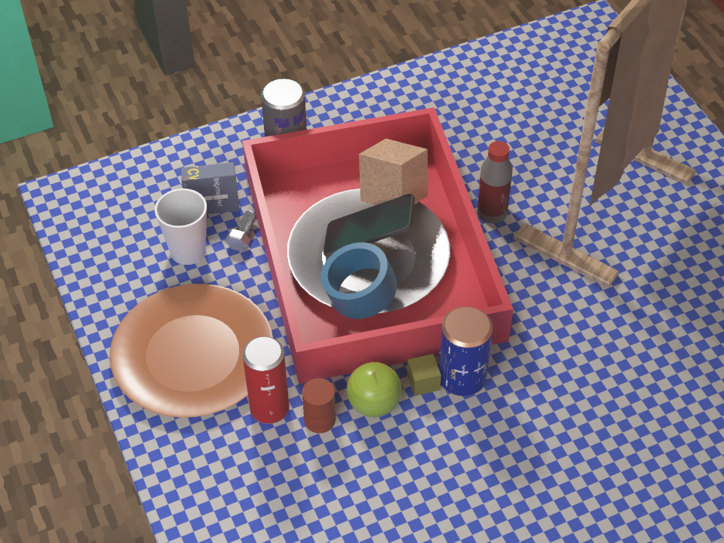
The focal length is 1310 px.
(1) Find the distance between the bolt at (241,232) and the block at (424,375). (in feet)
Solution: 1.2 feet
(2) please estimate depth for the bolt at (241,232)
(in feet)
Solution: 6.3 feet
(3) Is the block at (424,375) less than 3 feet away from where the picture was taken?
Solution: no
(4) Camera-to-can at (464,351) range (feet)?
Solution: 5.5 feet
